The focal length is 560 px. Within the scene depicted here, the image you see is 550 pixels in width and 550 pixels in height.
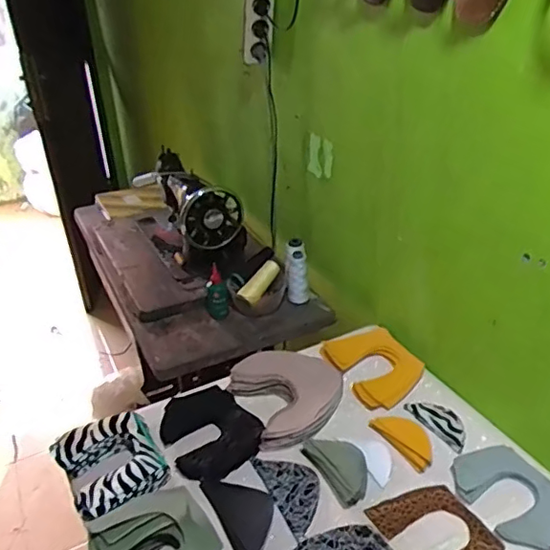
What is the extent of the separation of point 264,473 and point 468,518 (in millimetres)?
279

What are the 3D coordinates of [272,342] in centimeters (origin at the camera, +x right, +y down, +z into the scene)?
(-0.6, 13.4, 110.4)

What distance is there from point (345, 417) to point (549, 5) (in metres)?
0.614

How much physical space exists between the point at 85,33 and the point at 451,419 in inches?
83.14

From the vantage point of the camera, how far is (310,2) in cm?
99.3

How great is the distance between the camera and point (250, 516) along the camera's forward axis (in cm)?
75.4

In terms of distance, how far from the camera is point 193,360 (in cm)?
106.9

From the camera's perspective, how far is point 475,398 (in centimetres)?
89.5

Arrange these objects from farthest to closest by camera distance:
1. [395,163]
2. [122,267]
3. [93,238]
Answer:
[93,238], [122,267], [395,163]

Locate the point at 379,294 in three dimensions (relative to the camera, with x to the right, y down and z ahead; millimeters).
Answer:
(196, 36, 1066)

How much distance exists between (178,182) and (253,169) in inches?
9.98

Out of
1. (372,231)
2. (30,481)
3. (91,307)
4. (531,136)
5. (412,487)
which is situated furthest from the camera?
(91,307)

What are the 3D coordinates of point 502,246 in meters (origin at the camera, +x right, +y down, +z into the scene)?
(0.308, -0.039, 0.773)

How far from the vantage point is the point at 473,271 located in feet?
2.730

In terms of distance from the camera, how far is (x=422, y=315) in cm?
97.0

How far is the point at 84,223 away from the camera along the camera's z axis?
1549 mm

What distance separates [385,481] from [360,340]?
11.92 inches

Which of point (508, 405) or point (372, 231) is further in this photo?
point (372, 231)

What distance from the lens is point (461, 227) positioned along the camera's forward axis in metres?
0.840

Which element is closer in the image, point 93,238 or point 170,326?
point 170,326

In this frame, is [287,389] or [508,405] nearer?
[508,405]

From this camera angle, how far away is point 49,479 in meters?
1.753

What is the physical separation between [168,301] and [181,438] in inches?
16.35
